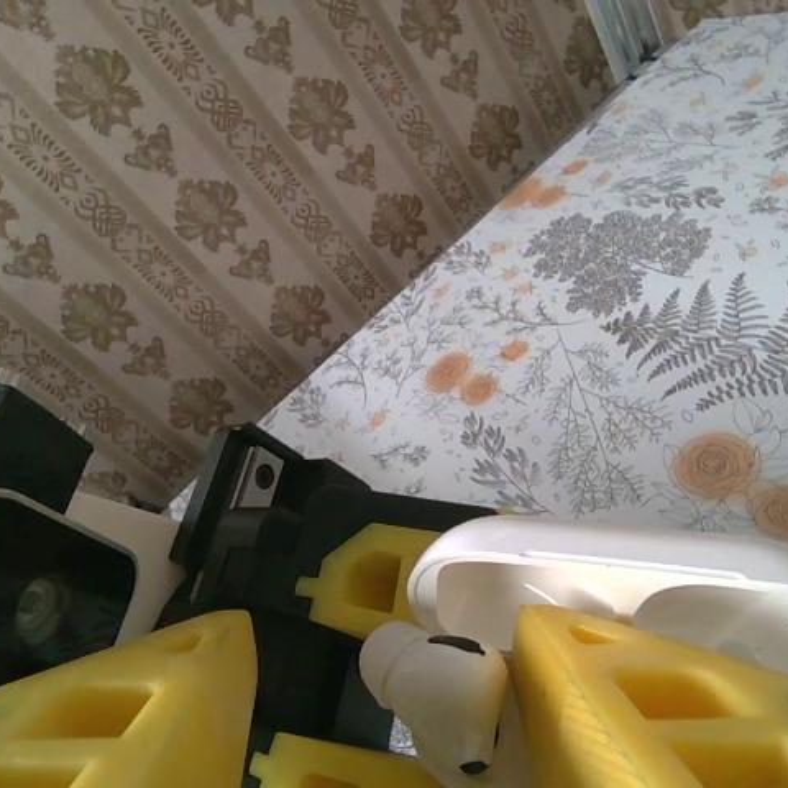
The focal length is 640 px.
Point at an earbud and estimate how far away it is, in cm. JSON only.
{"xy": [427, 673], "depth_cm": 8.6}
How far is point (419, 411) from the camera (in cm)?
49.0
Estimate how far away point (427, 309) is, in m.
0.572
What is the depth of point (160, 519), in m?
0.138
